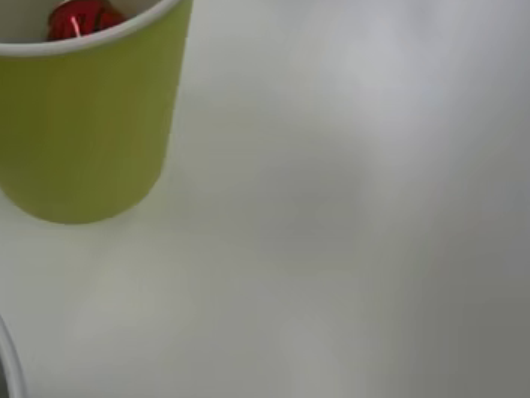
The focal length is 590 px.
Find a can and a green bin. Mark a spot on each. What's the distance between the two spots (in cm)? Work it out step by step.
Can: at (83, 20), depth: about 45.2 cm
Green bin: at (83, 128), depth: about 36.8 cm
Difference in the image plane: about 10.8 cm
Depth difference = 45.2 - 36.8 = 8.4 cm
Distance = sqrt(difference in the image plane^2 + depth difference^2) = sqrt(10.8^2 + 8.4^2) = 13.7 cm
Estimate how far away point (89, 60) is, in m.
0.306
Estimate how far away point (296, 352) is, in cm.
48.8
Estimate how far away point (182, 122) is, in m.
0.564
